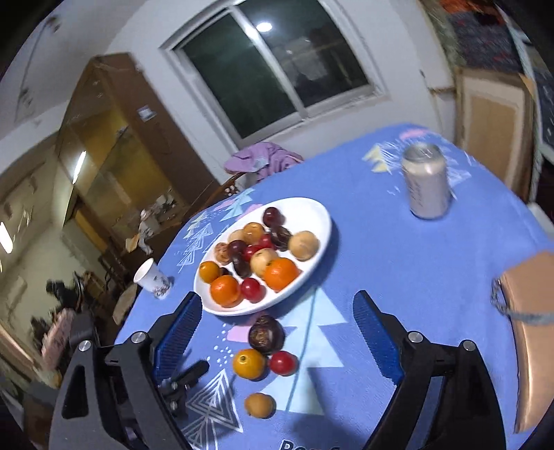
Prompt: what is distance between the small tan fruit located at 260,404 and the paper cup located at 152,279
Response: about 0.387 metres

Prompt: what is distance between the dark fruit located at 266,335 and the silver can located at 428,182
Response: about 0.264 metres

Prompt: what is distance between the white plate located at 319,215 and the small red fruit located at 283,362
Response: about 0.225 metres

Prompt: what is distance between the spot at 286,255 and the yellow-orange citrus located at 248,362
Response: about 0.182 metres

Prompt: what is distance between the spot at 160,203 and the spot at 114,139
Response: about 0.744 metres

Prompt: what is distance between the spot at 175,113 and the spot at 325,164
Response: about 1.355 metres

